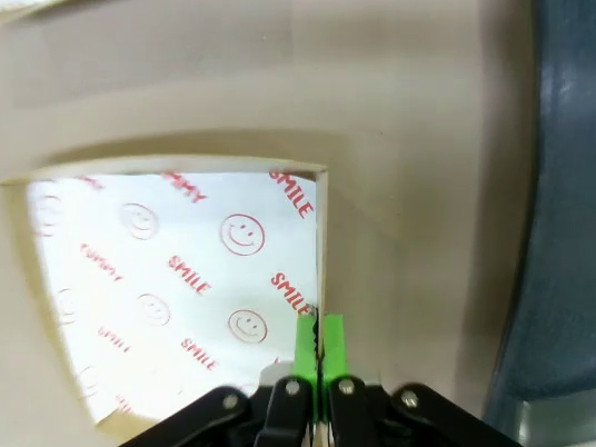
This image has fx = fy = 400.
Q: For my depth test, please say which of pixel (72,131) and pixel (453,23) is the farther object.
A: Pixel (72,131)
Q: The empty box at (323,221) is how far from the camera? A rough figure will do.
A: 14 cm
Q: From the camera's point of view, which is nearer: pixel (210,15) or pixel (475,259)?
A: Pixel (210,15)
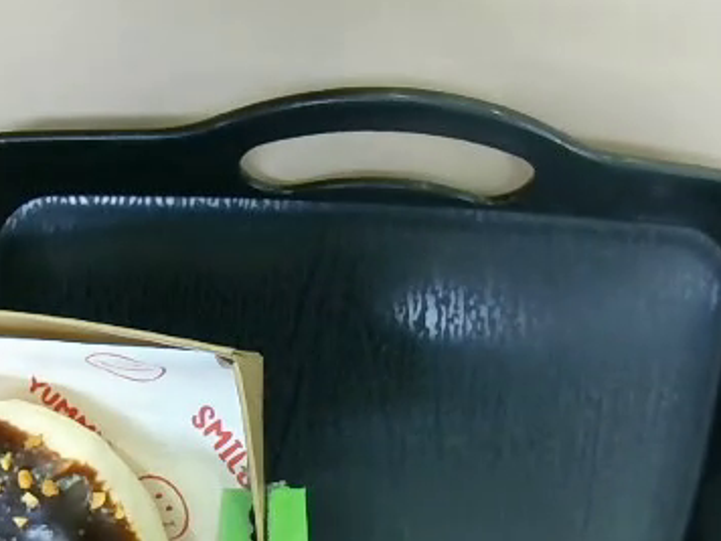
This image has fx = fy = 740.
Q: For my depth test, please say which of the cardboard box at (246,390) and pixel (316,258) is the farther object.
A: Pixel (316,258)
Q: Pixel (719,446) is how far from the camera? A rough figure will do.
A: 24 cm
